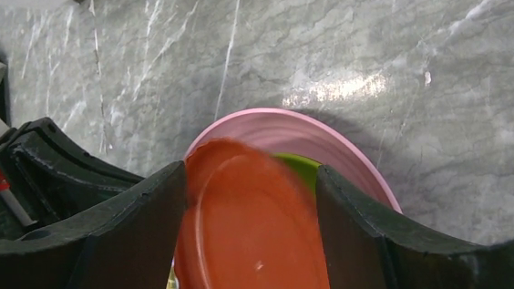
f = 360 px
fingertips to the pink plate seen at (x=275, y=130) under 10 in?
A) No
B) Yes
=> B)
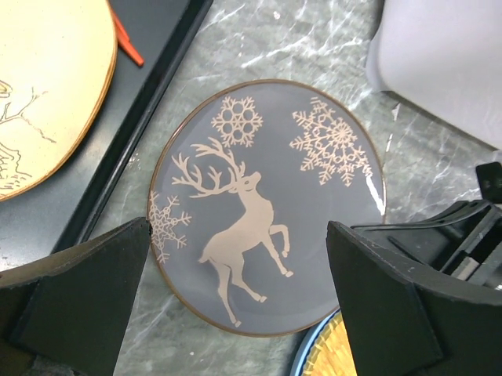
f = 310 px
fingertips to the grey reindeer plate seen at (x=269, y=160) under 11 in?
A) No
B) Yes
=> B)
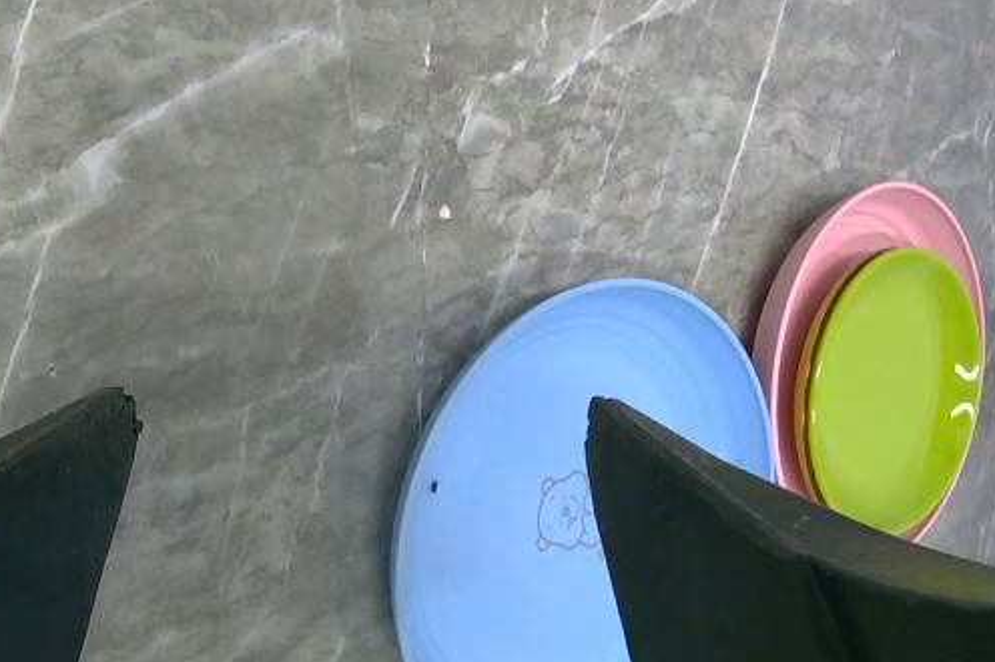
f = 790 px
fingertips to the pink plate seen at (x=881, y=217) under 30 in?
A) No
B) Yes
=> B)
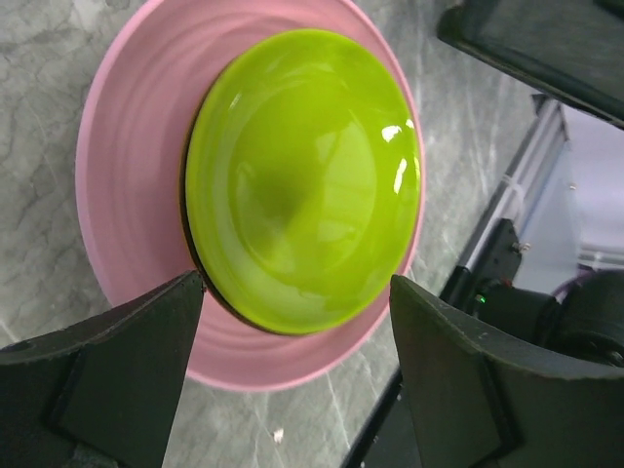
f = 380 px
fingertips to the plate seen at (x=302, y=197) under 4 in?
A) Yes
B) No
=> A)
